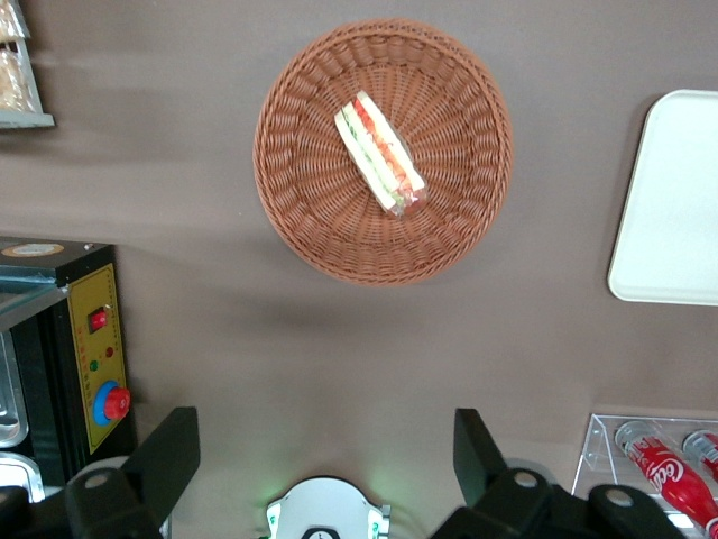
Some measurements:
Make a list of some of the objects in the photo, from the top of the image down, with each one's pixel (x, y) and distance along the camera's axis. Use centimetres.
round wicker basket: [450, 111], 51.7 cm
gray rack: [34, 116], 50.9 cm
wrapped sandwich: [387, 167], 45.3 cm
white tray: [666, 249], 58.0 cm
black toaster oven: [65, 398], 49.6 cm
clear plastic bin: [600, 460], 68.2 cm
red cola bottle: [680, 486], 54.9 cm

